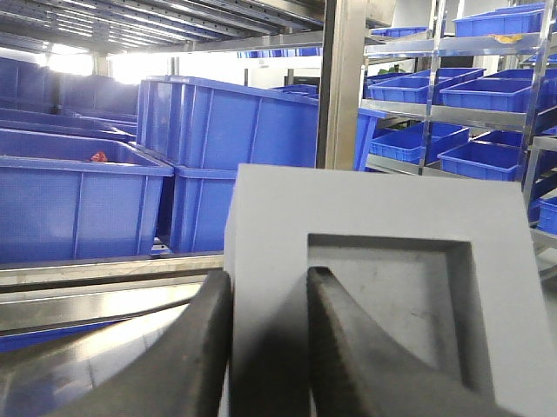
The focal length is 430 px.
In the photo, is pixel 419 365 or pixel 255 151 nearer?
pixel 419 365

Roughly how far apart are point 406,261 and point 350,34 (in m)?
0.708

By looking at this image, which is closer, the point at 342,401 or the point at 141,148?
the point at 342,401

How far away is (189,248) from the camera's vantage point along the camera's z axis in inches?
31.50

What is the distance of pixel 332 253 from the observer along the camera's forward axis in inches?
5.63

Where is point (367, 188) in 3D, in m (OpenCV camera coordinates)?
(0.028, 0.000, 0.121)

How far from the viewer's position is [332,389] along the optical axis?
8.1 cm

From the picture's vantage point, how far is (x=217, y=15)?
102.5cm

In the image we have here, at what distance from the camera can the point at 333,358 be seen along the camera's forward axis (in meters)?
0.083

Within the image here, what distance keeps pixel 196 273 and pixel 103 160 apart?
42.0 cm

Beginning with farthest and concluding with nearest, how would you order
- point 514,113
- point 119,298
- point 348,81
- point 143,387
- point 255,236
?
point 514,113 > point 348,81 > point 119,298 > point 255,236 > point 143,387

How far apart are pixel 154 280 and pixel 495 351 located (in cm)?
65.3

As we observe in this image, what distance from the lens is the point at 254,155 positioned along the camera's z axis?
82.8cm

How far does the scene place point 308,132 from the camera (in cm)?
88.1

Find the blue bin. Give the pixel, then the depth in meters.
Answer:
(226, 122), 0.789 meters

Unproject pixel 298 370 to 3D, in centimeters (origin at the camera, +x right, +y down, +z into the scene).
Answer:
(0.7, 4.5, 10.6)

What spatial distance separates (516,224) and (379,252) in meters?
0.047

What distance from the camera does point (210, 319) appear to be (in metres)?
0.092
